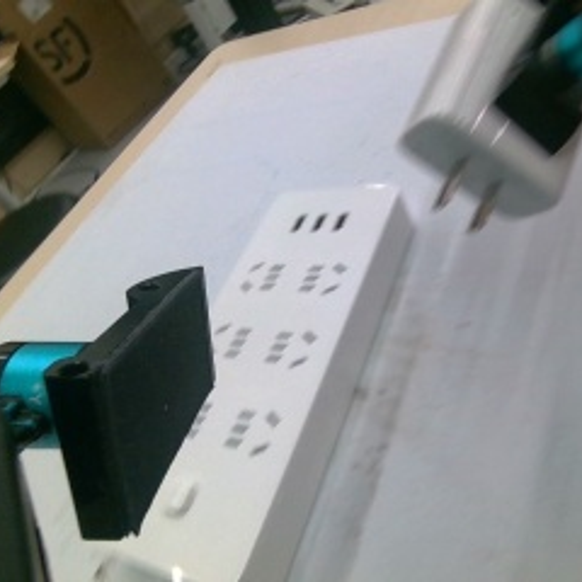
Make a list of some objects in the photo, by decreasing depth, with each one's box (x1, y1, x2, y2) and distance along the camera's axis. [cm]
1. cardboard box: [5, 126, 73, 199], 248.8 cm
2. white power strip: [48, 187, 412, 582], 25.8 cm

